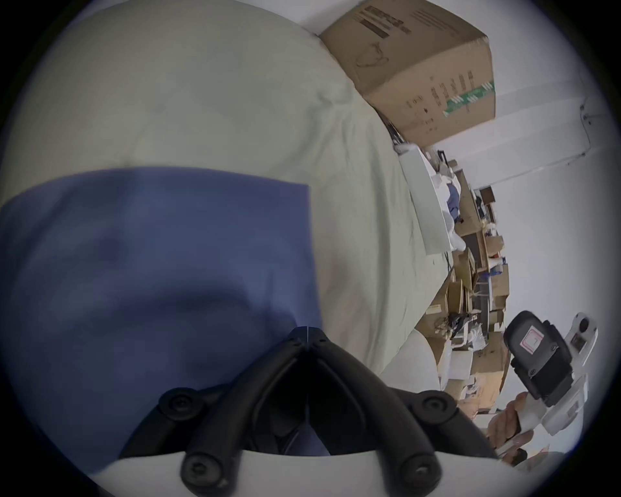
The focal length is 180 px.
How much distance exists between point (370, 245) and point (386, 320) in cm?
9.4

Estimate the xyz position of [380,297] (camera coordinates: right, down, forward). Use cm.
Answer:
(8.1, 5.6, 20.1)

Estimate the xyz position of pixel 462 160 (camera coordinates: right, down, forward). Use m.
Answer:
(2.009, -1.176, 1.705)

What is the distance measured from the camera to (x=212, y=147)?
10.8 cm

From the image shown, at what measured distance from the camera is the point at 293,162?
0.512 feet

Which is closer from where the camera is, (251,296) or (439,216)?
(251,296)

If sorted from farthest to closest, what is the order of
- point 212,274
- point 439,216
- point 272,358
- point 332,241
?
point 439,216 > point 332,241 > point 212,274 > point 272,358

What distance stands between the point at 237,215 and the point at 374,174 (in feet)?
0.768

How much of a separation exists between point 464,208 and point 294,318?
1509 mm

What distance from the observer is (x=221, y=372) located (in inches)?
3.34

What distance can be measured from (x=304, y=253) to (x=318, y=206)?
49 mm

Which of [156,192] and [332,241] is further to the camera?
[332,241]

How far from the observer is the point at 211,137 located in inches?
4.26

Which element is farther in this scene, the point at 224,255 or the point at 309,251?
the point at 309,251

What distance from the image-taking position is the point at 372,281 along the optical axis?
0.196 m

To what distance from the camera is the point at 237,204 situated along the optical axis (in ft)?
0.368

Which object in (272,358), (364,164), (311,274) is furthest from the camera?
(364,164)

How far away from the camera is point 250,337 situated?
102 millimetres

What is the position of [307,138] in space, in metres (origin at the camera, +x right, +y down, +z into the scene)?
(-0.003, -0.122, 0.178)

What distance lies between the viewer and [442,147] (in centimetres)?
165.9

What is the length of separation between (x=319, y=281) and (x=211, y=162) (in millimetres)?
122

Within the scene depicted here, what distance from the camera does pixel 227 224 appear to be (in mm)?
105

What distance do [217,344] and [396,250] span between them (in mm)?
250
